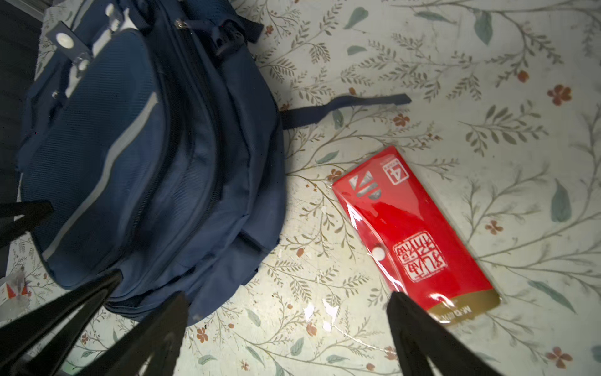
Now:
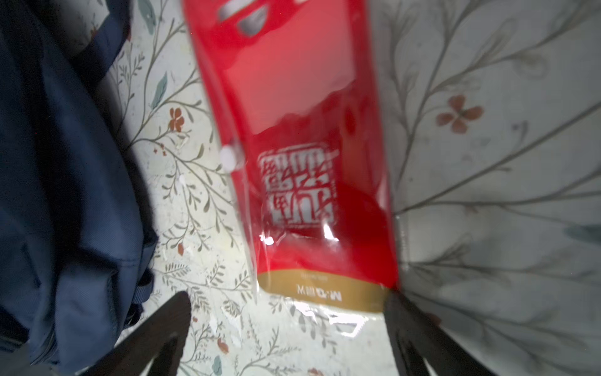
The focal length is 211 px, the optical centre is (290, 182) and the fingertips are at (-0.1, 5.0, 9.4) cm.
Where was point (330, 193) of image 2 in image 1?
[438, 251]
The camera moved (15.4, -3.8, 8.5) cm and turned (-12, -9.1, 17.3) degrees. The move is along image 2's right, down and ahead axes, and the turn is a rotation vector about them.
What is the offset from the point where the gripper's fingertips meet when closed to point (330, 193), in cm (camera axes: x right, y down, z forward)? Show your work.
Same point in image 1: (438, 251)
Lens distortion: small
Corrected for the turn = (438, 251) rotated by (12, 9.1, -17.3) degrees = (499, 154)
Shift in x = 499 - 330 = 169 px
Pixels from centre = 499 - 290 = 209 px
Depth = (focal length * move right - pixels from centre * move ahead) / shift = (211 * 15.4 - 209 * 8.5) / 169 = (3249.4 - 1776.5) / 169 = 1472.9 / 169 = 8.7 cm
Right of the camera = (x - centre x) * depth / focal length = (330 - 290) * 8.7 / 211 = 1.6 cm
Down from the camera = (y - centre y) * depth / focal length = (193 - 182) * 8.7 / 211 = 0.5 cm
From the fingertips = (right, down, depth) - fingertips = (1.6, 0.5, 8.7) - (-0.1, 5.0, 9.4) = (1.7, -4.5, -0.7) cm
Would closing now pinch that exact spot? no
